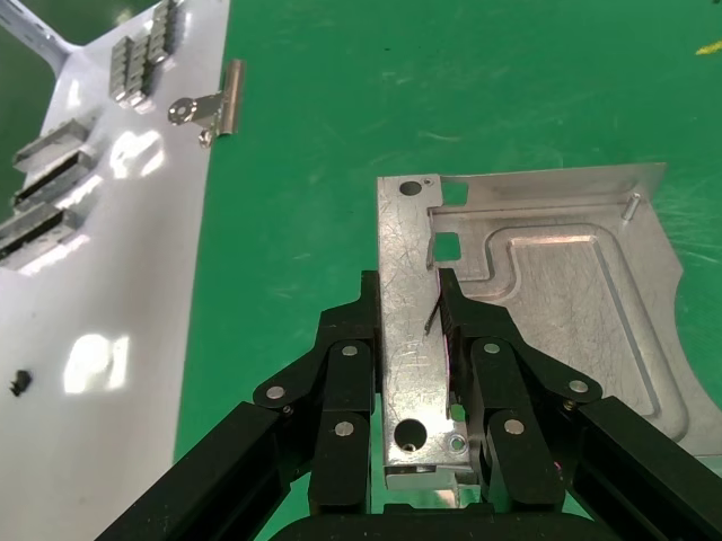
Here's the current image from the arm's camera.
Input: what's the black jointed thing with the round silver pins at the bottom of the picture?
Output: it's a gripper, with its two jaws on either side of a metal part.
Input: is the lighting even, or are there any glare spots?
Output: it's bright overall, but there are strong glare spots on the shiny white surface at the left.
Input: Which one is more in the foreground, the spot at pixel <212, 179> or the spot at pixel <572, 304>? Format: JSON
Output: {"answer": "spot at pixel <572, 304>"}
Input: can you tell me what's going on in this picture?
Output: a black gripper is closed around the edge of a silver sheet metal part on a green surface, with a glossy white surface holding some small metal pieces off to the left.
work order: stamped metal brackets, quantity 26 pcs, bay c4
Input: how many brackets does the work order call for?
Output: 26 pcs
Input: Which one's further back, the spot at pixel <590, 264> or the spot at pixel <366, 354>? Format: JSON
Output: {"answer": "spot at pixel <590, 264>"}
